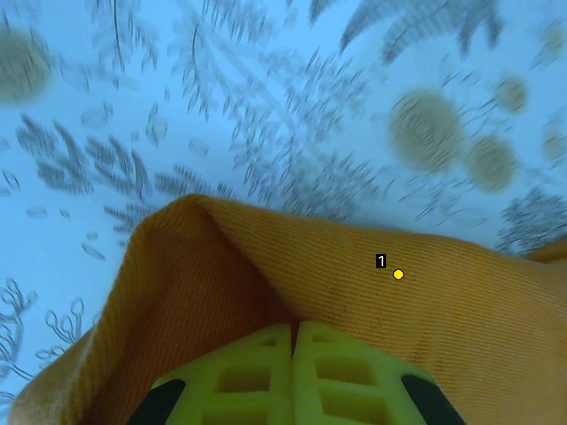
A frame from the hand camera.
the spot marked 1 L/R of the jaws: right
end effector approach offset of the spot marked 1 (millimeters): 25
